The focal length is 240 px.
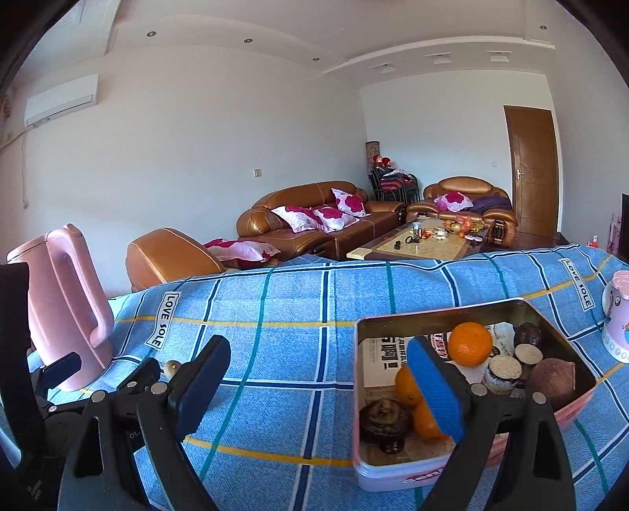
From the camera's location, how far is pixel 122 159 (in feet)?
4.67

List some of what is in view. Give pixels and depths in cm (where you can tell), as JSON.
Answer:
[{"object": "orange", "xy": [470, 344], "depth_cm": 18.0}, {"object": "pink cup", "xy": [617, 315]}, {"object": "tin box", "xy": [393, 468], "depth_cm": 8.8}]

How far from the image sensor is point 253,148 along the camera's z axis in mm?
2423

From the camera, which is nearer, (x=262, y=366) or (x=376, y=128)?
(x=262, y=366)

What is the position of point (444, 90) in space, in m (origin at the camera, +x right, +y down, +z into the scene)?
(2.150, -3.041, 2.786)

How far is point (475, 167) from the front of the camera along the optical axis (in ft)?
9.93

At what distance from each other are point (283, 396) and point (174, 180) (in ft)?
7.59

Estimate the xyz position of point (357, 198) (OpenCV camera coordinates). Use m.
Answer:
(0.536, -0.956, 3.089)

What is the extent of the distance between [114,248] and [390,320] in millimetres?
2251

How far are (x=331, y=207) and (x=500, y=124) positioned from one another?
3188 mm

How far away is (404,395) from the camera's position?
16.0cm

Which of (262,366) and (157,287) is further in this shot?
(157,287)

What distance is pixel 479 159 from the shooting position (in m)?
2.94

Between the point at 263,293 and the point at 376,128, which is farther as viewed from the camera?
the point at 376,128

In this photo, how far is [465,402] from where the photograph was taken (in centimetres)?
6.3

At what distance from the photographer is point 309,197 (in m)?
2.77

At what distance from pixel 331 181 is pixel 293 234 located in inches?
67.98

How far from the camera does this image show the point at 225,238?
2.38 m
